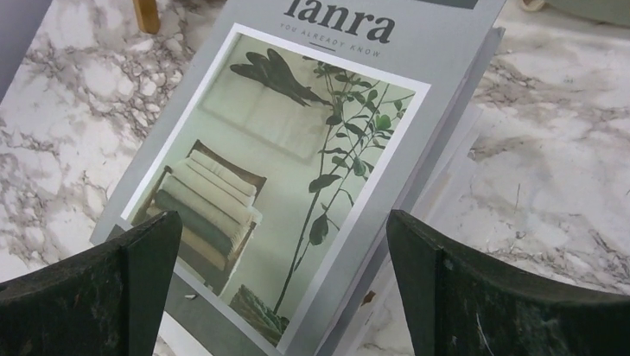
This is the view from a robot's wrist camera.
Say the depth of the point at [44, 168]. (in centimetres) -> Approximately 52.4 centimetres.
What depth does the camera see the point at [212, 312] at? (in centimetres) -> Around 18.7 centimetres.
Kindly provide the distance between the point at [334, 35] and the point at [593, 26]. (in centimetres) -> Approximately 29.3 centimetres.
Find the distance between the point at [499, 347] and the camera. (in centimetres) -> The point at [499, 347] sits about 7.2 centimetres away.
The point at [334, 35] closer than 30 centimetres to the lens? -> yep
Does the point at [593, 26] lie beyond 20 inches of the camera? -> nope
